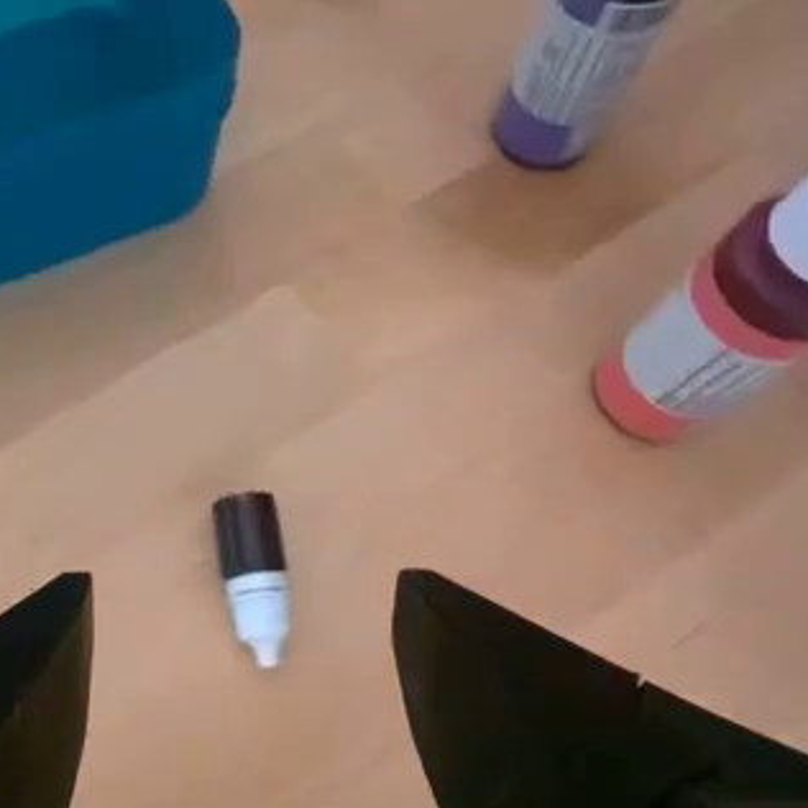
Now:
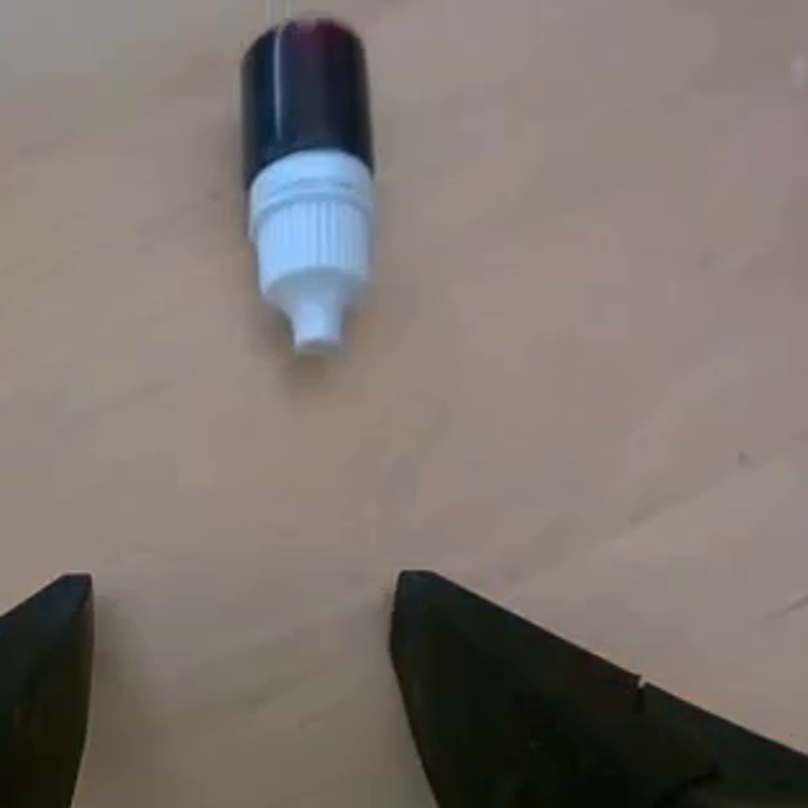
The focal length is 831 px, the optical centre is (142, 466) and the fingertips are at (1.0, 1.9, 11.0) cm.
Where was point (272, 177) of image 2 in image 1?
[239, 586]
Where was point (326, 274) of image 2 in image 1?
[269, 636]
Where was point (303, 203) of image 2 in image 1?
[255, 599]
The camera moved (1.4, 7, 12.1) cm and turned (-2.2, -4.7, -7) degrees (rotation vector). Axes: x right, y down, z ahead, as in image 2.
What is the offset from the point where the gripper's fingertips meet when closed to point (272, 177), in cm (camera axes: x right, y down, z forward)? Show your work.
In image 1: (239, 586)
Lens distortion: small
Without the rotation = (239, 586) rotated by (2.2, 4.7, 7) degrees = (294, 570)
Shift in y = 570 - 177 = 393 px
Pixels from centre = 570 - 466 = 104 px
Depth = (focal length * move down - pixels from centre * move ahead) / shift = (831 * 7 - 104 * 12.1) / 393 = (5817 - 1258.4) / 393 = 4558.6 / 393 = 11.6 cm
Right of the camera = (x - centre x) * depth / focal length = (272 - 142) * 11.6 / 831 = 1.8 cm
Down from the camera = (y - centre y) * depth / focal length = (177 - 466) * 11.6 / 831 = -4.0 cm
From the fingertips = (right, down, depth) - fingertips = (1.8, -4.0, 11.6) - (1.0, 1.9, 11.0) = (0.8, -5.9, 0.6) cm
Would closing now pinch that exact spot? no
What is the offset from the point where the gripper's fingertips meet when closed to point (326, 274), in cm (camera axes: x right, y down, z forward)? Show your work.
In image 1: (269, 636)
Lens distortion: small
Without the rotation = (269, 636) rotated by (2.2, 4.7, 7) degrees = (318, 624)
Shift in y = 624 - 274 = 350 px
Pixels from centre = 624 - 466 = 158 px
Depth = (focal length * move down - pixels from centre * move ahead) / shift = (831 * 7 - 158 * 12.1) / 350 = (5817 - 1911.8) / 350 = 3905.2 / 350 = 11.2 cm
Right of the camera = (x - centre x) * depth / focal length = (326 - 142) * 11.2 / 831 = 2.5 cm
Down from the camera = (y - centre y) * depth / focal length = (274 - 466) * 11.2 / 831 = -2.6 cm
From the fingertips = (right, down, depth) - fingertips = (2.5, -2.6, 11.2) - (1.0, 1.9, 11.0) = (1.5, -4.5, 0.2) cm
Would closing now pinch that exact spot? no
